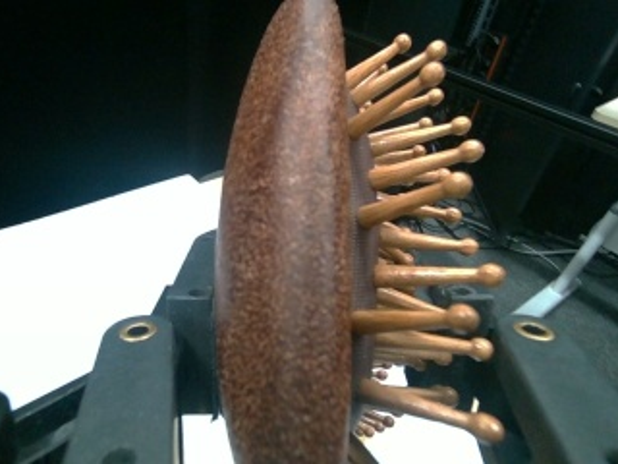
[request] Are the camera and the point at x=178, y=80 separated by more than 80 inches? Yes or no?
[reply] no
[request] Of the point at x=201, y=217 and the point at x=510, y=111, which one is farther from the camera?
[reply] the point at x=510, y=111
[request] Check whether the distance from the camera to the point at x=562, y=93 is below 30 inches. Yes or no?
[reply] no
